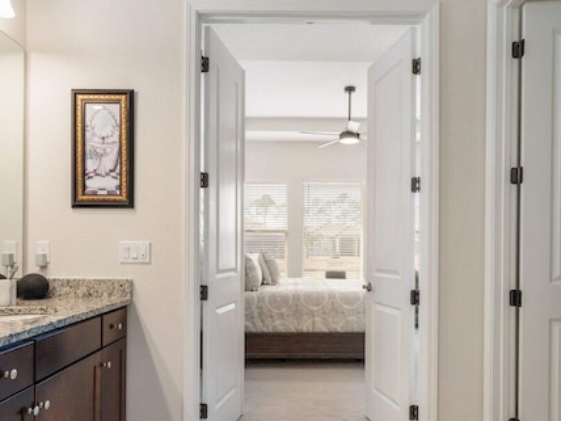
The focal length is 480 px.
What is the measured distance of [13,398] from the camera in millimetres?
1601

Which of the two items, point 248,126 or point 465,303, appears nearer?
point 465,303

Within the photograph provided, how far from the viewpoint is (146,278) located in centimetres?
264

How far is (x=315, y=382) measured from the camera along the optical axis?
4.09 metres

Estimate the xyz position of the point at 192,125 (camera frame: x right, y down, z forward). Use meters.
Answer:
(-0.46, -0.45, 2.64)

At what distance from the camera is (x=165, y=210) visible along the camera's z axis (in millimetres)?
2649

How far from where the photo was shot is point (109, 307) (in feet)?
7.76

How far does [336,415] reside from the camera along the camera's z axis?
10.8 ft

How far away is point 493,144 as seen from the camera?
8.08 feet

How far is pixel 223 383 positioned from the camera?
293 centimetres

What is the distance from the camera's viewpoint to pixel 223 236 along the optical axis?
116 inches

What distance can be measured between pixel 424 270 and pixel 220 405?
1.45m

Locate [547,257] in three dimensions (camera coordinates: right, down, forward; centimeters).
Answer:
(135, 24, 234)

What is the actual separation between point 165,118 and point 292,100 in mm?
3820

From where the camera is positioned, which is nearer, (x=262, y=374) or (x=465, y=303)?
(x=465, y=303)

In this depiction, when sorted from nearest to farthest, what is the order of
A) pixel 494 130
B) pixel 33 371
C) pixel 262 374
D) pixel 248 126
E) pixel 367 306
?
pixel 33 371 < pixel 494 130 < pixel 367 306 < pixel 262 374 < pixel 248 126

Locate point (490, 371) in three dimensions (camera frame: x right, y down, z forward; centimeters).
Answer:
(109, 84, 240)

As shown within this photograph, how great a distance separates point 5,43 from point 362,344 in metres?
3.67

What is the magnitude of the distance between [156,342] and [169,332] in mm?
90

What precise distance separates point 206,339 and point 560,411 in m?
1.89

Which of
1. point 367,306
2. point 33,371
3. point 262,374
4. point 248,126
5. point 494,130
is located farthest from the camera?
point 248,126

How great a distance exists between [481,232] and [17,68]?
2579 mm

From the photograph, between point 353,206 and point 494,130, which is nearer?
point 494,130
